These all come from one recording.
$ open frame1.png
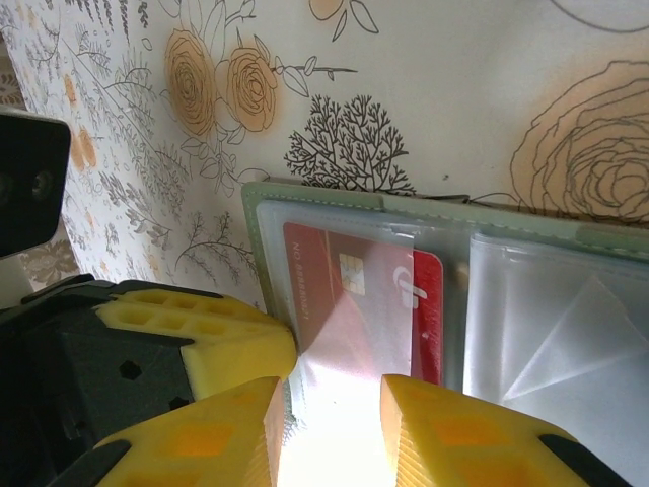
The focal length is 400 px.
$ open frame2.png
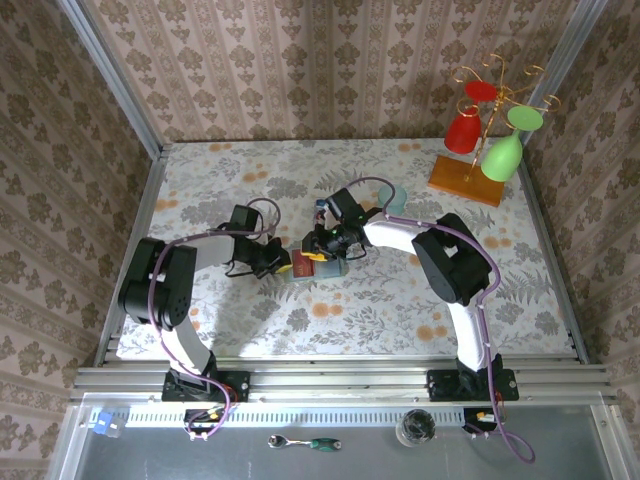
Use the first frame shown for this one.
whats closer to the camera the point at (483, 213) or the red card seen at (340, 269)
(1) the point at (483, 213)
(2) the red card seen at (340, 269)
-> (1) the point at (483, 213)
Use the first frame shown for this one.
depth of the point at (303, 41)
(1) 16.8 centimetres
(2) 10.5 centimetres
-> (2) 10.5 centimetres
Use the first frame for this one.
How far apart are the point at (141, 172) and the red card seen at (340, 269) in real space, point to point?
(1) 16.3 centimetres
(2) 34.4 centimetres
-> (1) 16.3 centimetres
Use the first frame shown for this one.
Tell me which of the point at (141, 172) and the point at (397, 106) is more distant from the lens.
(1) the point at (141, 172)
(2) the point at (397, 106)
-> (1) the point at (141, 172)
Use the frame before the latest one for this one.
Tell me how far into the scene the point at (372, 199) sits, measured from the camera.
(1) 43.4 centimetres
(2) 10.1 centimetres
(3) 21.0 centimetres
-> (2) 10.1 centimetres
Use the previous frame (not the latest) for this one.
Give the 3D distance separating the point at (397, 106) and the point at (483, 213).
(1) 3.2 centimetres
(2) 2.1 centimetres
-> (1) 3.2 centimetres
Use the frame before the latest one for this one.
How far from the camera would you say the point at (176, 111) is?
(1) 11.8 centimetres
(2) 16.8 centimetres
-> (2) 16.8 centimetres
